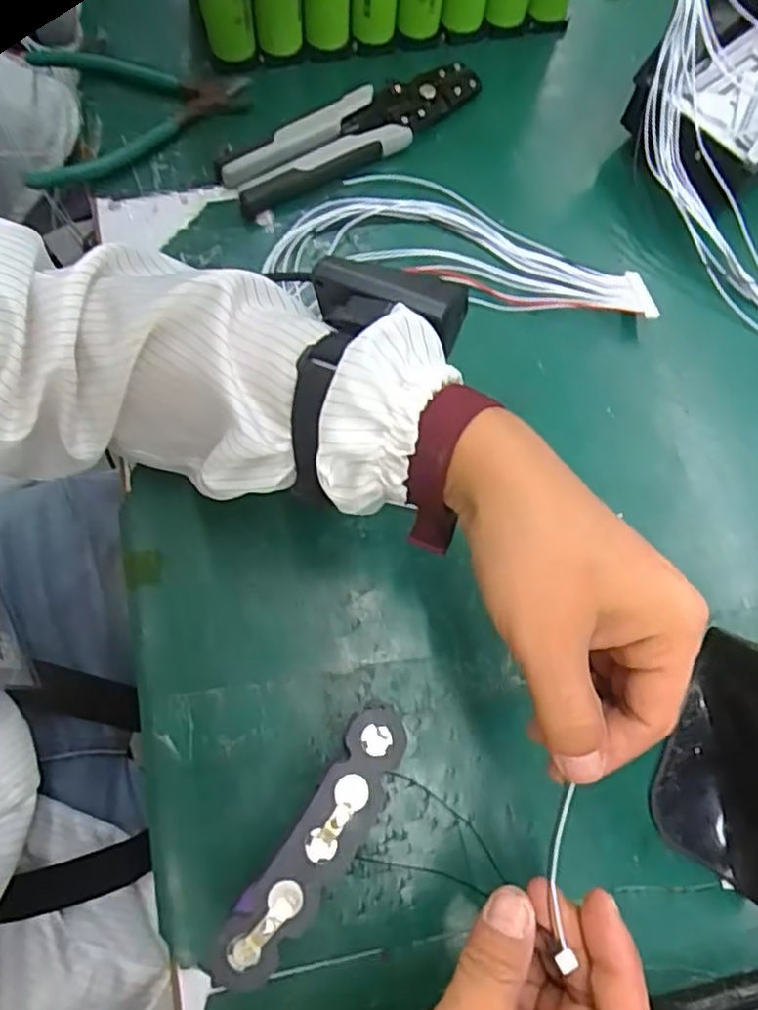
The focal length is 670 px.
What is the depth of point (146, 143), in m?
0.435
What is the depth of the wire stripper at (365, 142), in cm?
46.4
